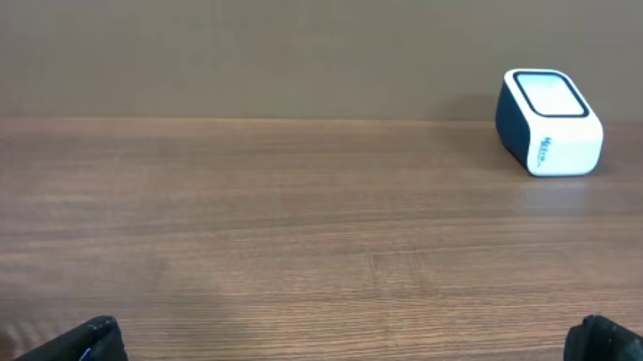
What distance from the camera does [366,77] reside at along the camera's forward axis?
1.978 ft

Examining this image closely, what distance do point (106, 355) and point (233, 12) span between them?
0.522 m

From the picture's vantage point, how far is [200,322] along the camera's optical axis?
0.324 meters

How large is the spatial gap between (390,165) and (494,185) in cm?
11.5

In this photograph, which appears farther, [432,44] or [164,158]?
[432,44]

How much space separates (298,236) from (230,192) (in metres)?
0.095

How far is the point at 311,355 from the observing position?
11.90 inches

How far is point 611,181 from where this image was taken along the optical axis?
50.4 cm

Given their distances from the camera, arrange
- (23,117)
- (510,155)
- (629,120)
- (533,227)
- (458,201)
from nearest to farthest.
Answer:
(533,227)
(458,201)
(510,155)
(23,117)
(629,120)

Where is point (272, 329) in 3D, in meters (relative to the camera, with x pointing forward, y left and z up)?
(0.320, 0.032, -0.101)

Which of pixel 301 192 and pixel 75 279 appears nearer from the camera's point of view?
pixel 75 279

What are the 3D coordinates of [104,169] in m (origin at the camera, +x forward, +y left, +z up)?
(0.497, 0.221, 0.011)

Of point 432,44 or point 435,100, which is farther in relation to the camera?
point 435,100

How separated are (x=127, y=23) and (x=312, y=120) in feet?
0.806

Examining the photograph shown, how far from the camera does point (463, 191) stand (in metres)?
0.478

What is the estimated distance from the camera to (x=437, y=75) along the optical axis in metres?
0.605

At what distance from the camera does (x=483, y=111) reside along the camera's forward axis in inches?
24.92

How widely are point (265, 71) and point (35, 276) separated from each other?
343 millimetres

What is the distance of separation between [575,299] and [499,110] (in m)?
0.292

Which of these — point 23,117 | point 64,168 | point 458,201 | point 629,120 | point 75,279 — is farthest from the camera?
point 629,120

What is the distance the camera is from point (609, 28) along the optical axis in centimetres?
57.9

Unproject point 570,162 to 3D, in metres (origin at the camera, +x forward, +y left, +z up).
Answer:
(0.503, -0.277, 0.020)

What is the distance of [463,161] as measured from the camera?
21.06 inches
